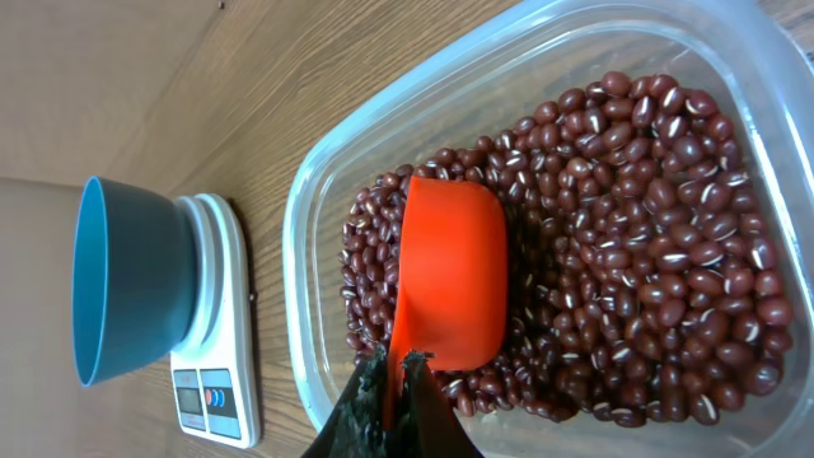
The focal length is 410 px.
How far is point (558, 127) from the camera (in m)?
0.126
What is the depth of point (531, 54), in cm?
10.5
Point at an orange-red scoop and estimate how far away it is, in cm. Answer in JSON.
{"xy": [450, 305], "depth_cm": 11.5}
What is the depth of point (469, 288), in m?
0.115
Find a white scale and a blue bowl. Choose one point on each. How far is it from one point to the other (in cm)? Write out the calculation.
White scale: pixel (210, 358), depth ≈ 34.9 cm
Blue bowl: pixel (134, 247), depth ≈ 29.0 cm
Offset in the image plane ≈ 10.0 cm
Depth offset = 34.9 - 29.0 = 5.9 cm
Distance = sqrt(offset in the image plane^2 + depth offset^2) = sqrt(10.0^2 + 5.9^2) = 11.6 cm
